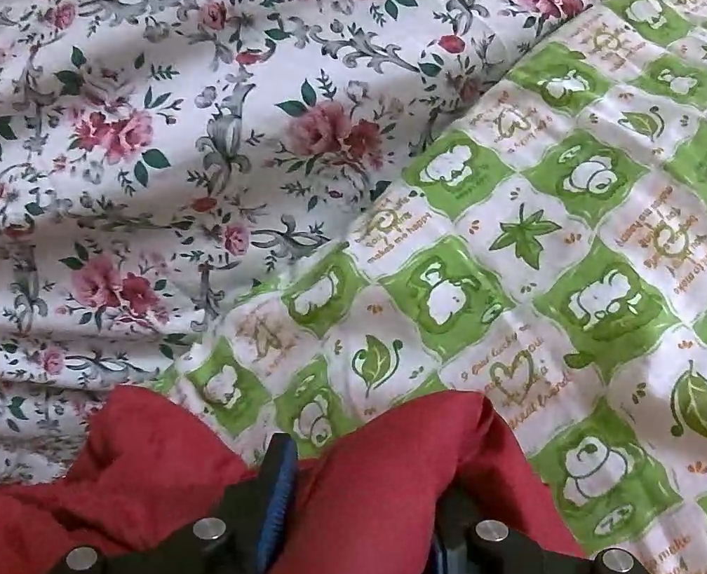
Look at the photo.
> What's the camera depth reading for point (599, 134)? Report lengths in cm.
16.0
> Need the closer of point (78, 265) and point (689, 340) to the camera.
point (689, 340)
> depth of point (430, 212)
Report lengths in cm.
18.9
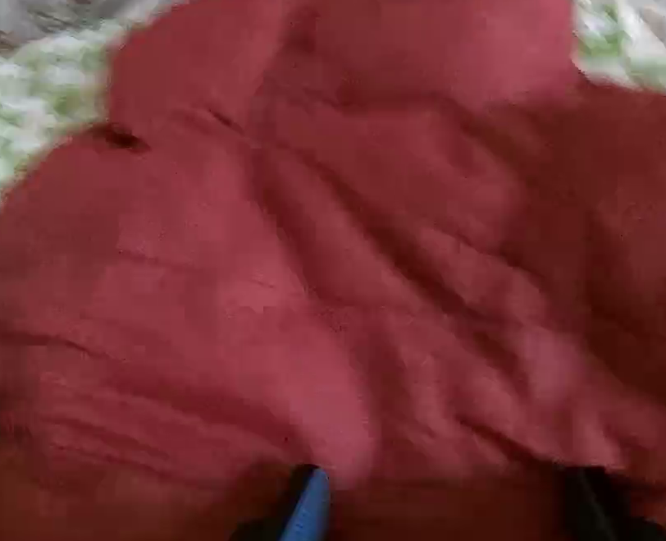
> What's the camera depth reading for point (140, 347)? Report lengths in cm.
14.1
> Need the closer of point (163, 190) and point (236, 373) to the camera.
point (236, 373)
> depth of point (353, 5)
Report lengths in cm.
22.3
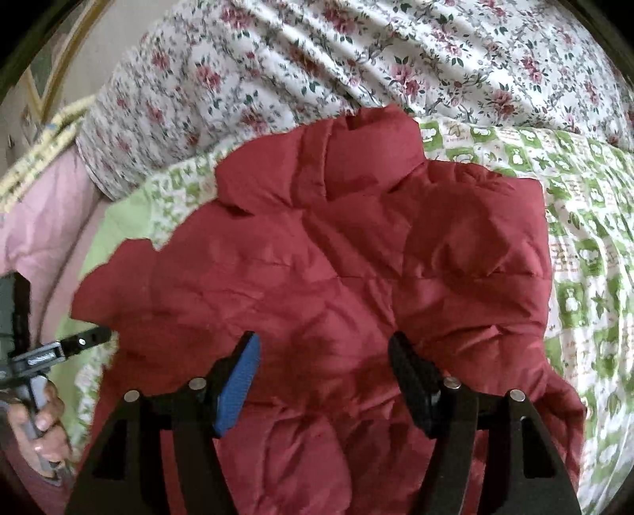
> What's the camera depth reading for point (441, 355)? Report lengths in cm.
12.7
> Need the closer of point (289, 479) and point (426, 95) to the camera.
point (289, 479)
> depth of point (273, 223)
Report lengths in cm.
21.2
